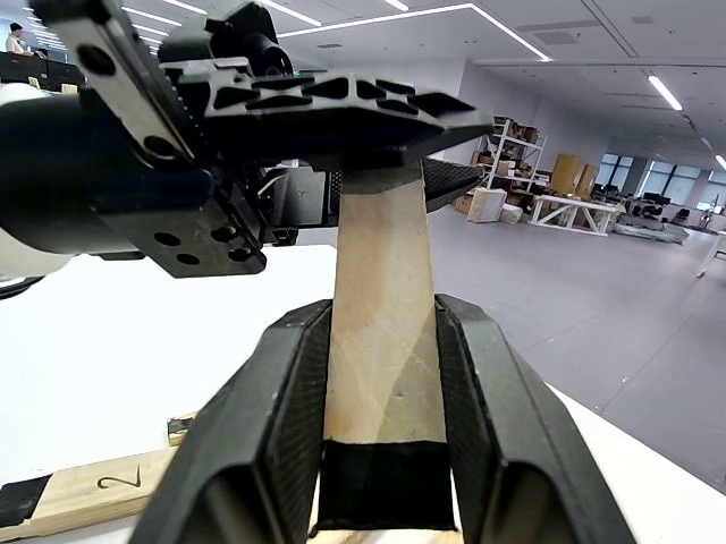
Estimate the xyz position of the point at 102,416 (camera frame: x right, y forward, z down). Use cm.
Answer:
(-24.0, 30.1, 11.3)

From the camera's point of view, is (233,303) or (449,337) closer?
(449,337)

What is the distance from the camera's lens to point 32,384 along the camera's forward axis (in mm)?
318

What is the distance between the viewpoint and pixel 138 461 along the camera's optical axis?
25.2 centimetres

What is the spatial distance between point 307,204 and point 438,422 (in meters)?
0.109

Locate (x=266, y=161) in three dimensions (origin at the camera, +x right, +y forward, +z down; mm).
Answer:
(-32, 100, -37)

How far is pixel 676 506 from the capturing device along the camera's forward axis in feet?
1.038

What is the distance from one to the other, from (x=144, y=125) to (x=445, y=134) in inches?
3.11

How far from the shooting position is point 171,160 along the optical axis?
0.092 metres

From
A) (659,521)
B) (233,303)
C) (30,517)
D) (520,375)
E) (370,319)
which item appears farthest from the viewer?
(233,303)

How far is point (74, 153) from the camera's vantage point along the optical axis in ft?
0.326

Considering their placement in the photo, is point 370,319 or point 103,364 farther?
point 103,364

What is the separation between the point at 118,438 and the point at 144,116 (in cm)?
30.4

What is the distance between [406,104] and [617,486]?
0.403 meters

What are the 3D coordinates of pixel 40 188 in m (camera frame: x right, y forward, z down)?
(-0.102, 0.103, -0.030)

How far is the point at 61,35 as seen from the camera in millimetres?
70

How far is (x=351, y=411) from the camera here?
0.082 m

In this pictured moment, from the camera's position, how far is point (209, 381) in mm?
364

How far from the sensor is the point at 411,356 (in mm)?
86

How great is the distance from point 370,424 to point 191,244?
8.1 cm

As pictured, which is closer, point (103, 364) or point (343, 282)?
point (343, 282)

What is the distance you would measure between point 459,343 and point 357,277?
0.129ft

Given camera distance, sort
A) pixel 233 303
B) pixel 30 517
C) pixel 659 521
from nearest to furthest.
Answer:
pixel 30 517, pixel 659 521, pixel 233 303
